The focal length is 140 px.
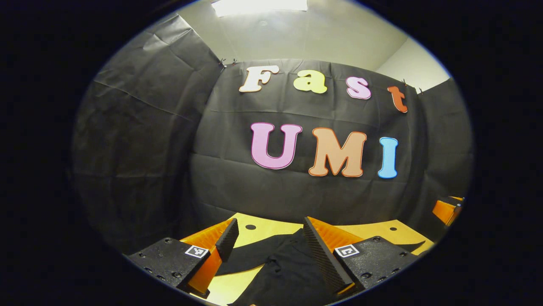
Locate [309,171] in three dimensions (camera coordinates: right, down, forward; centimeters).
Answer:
(20.7, 10.9, 71.4)

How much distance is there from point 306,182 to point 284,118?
44.8 cm

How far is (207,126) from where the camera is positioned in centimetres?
87.0

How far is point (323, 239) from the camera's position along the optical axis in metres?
0.08

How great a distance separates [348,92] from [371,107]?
0.20m

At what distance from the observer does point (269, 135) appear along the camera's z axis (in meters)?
0.79

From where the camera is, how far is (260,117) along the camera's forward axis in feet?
2.71

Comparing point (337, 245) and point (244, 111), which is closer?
point (337, 245)

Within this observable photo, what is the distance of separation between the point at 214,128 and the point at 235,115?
0.17m

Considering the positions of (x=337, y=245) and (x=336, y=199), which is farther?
(x=336, y=199)

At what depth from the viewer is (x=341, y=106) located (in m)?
0.72

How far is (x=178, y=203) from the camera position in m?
0.65

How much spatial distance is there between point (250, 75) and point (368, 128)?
987 millimetres

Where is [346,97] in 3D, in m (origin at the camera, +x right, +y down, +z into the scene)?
(0.503, -0.436, 0.726)

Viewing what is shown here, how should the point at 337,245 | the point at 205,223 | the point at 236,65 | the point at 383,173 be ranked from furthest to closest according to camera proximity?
the point at 236,65 → the point at 205,223 → the point at 383,173 → the point at 337,245

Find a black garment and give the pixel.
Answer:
(284,267)

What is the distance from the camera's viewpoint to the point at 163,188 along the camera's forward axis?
0.54 m

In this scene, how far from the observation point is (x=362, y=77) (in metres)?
0.71

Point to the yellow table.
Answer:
[382, 231]
